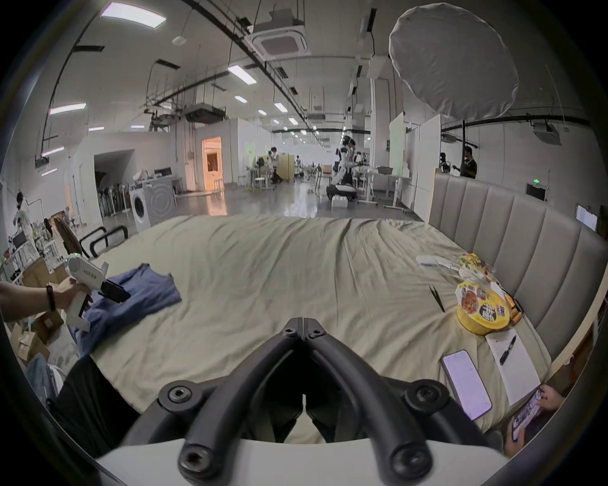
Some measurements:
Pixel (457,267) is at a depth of 52 centimetres.
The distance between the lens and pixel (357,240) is 78 centimetres.
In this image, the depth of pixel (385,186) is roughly 491 centimetres.
